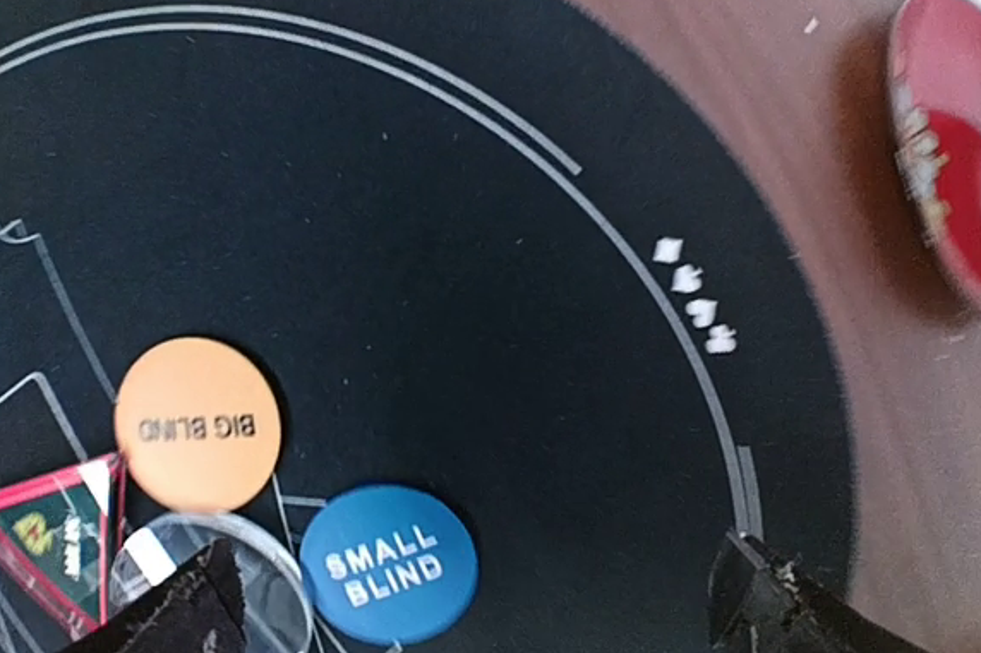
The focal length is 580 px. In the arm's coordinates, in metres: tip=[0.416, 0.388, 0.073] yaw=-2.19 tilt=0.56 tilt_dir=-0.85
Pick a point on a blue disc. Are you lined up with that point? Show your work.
Blue disc: at (390, 566)
Where the gripper would land: (451, 501)
Error right in the picture ≈ -0.017 m
Error up in the picture ≈ -0.019 m
Picture right, in the arm's axes = (cos(yaw), sin(yaw)) = (cos(-2.19), sin(-2.19)) = (-0.580, -0.814)
Picture up, in the arm's axes = (-sin(yaw), cos(yaw)) = (0.814, -0.580)
Move = error right * picture right + error up * picture up = -0.017 * (-0.580, -0.814) + (-0.019) * (0.814, -0.580) = (-0.006, 0.025) m
Target = tip + move = (0.416, 0.388) + (-0.006, 0.025) = (0.410, 0.413) m
Distance to move = sqrt((-0.006)^2 + 0.025^2) = 0.026 m
Lined up (within 0.02 m)? 0.026 >= 0.02, so no
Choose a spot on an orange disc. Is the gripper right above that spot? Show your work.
Orange disc: at (196, 408)
Where the gripper would land: (451, 501)
Error right in the picture ≈ -0.068 m
Error up in the picture ≈ 0.025 m
Picture right, in the arm's axes = (cos(yaw), sin(yaw)) = (cos(-2.19), sin(-2.19)) = (-0.580, -0.814)
Picture up, in the arm's axes = (-sin(yaw), cos(yaw)) = (0.814, -0.580)
Move = error right * picture right + error up * picture up = -0.068 * (-0.580, -0.814) + 0.025 * (0.814, -0.580) = (0.060, 0.041) m
Target = tip + move = (0.416, 0.388) + (0.060, 0.041) = (0.476, 0.429) m
Distance to move = sqrt(0.060^2 + 0.041^2) = 0.073 m
Lined up (within 0.02 m)? 0.073 >= 0.02, so no
